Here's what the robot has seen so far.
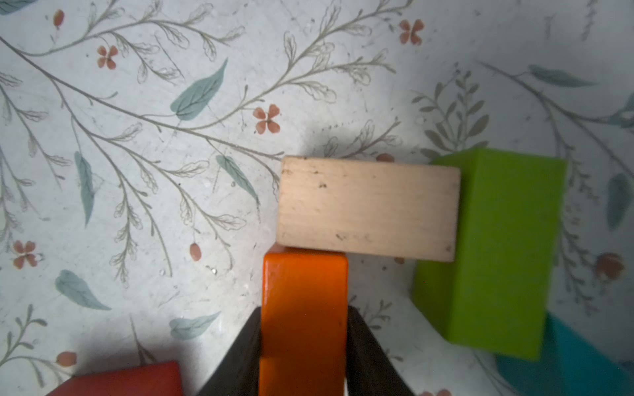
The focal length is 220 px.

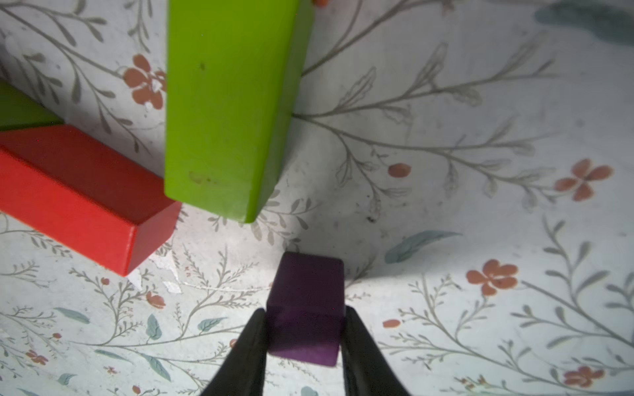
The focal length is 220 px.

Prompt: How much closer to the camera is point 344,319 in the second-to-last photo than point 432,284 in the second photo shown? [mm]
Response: 28 mm

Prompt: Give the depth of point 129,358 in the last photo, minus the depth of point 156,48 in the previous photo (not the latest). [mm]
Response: 55 mm

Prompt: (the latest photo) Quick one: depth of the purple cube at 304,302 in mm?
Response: 82 mm

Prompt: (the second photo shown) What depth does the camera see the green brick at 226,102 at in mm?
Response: 58 mm

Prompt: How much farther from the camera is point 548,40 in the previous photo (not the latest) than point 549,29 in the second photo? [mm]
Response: 33 mm

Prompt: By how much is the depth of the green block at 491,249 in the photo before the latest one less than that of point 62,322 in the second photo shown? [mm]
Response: 88 mm

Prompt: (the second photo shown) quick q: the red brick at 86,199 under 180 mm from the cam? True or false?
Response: True

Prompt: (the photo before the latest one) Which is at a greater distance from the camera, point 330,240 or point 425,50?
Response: Point 425,50

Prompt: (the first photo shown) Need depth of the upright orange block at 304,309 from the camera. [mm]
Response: 76 mm

